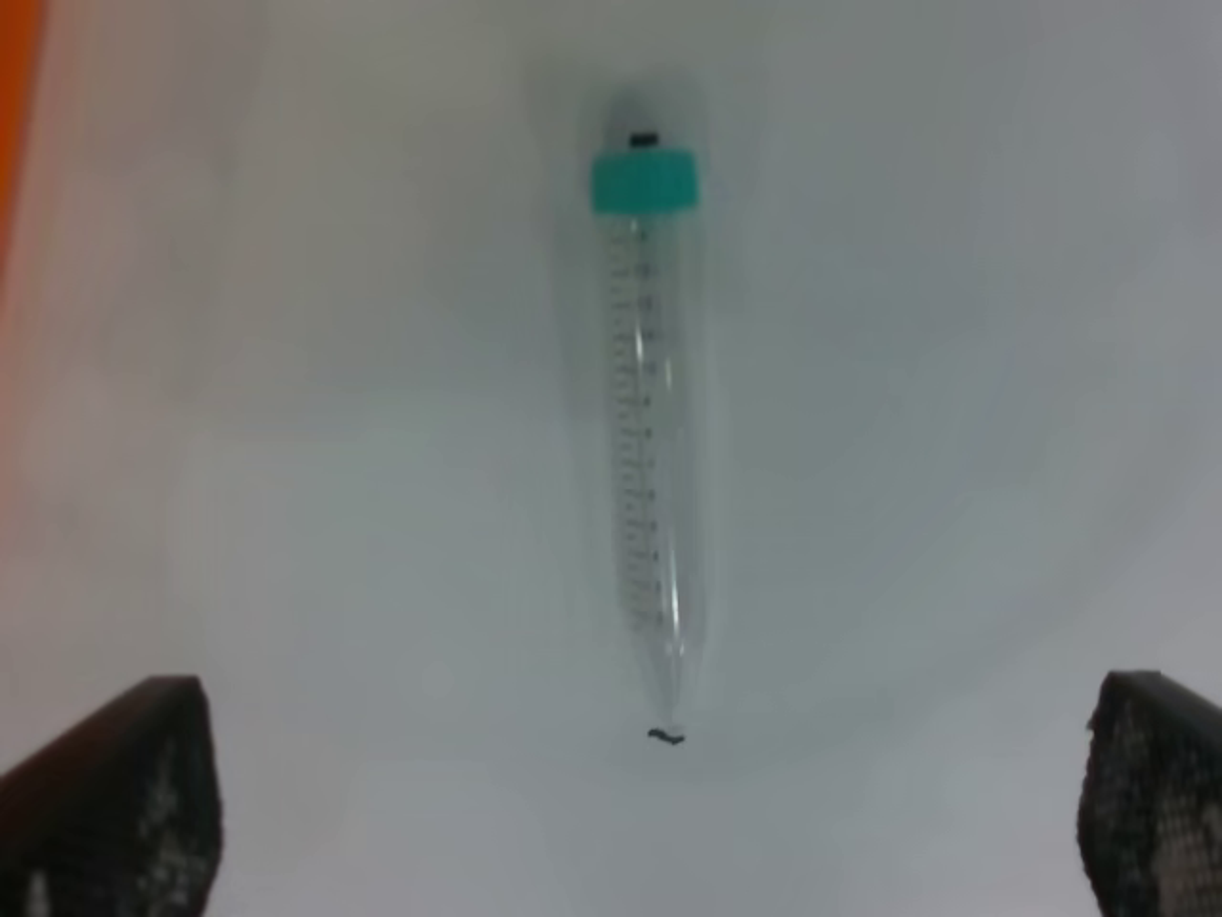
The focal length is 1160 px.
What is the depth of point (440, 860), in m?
0.261
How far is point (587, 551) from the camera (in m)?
0.251
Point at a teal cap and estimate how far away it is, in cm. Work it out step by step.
Location: (646, 180)
Edge pixels: (592, 175), (695, 175)
Apparent size = 695 - 592 = 103 px
Real size ≈ 2.0 cm
Depth = focal length * real size / apparent size = 1160 * 2.0 / 103 = 22.5 cm
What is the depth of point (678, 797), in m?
0.259
